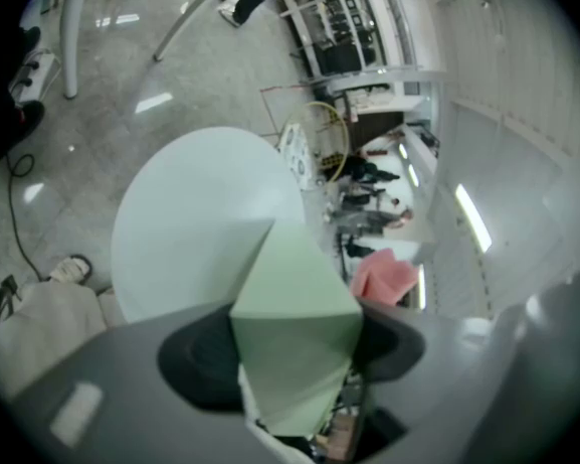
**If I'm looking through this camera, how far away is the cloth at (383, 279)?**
The camera is 17 cm from the cloth at (383, 279).

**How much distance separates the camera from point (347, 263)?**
Maybe 500 cm.

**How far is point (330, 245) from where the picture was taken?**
The depth is 370 cm.

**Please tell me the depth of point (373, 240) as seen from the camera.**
Around 407 cm.

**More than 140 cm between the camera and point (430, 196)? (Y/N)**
Y

